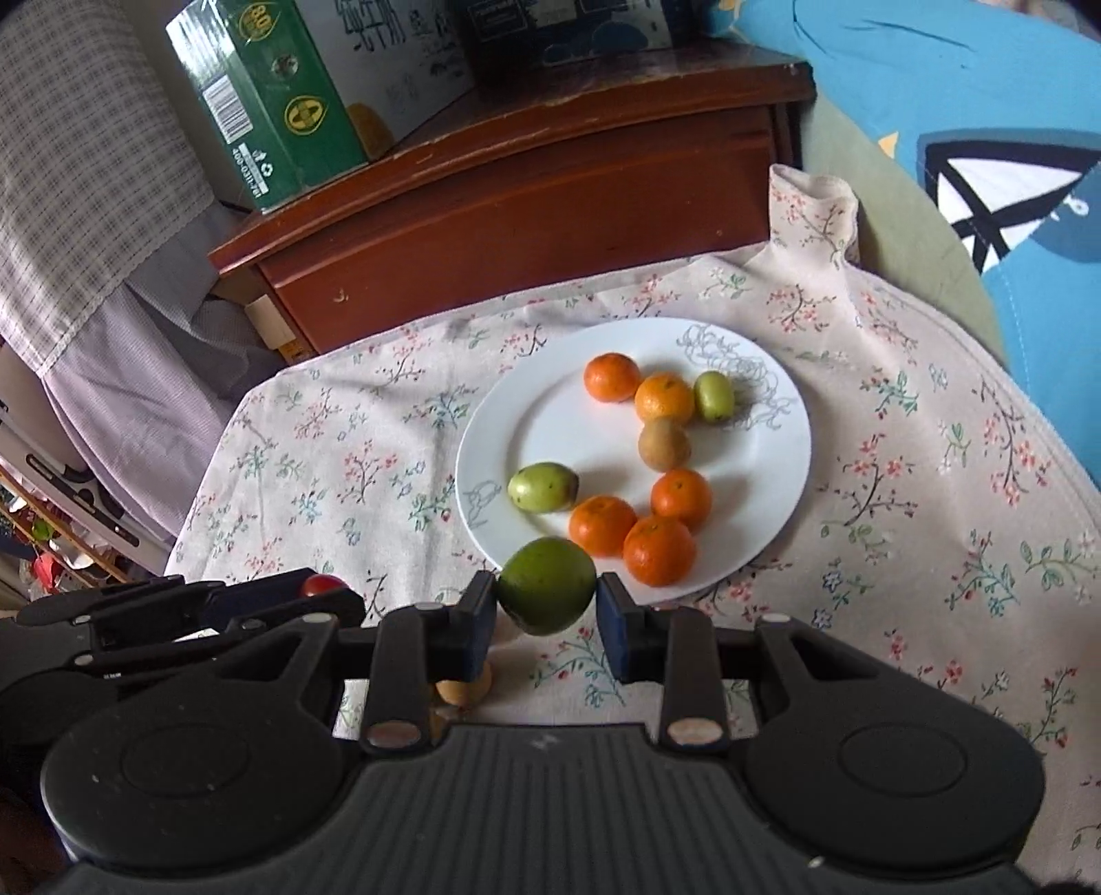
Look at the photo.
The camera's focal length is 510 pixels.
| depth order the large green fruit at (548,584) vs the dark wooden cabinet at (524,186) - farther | the dark wooden cabinet |
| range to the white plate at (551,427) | 12.5 inches |
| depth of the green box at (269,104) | 10.1 inches |
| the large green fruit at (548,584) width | 1.1 inches |
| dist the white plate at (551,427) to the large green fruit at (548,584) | 7.6 inches |
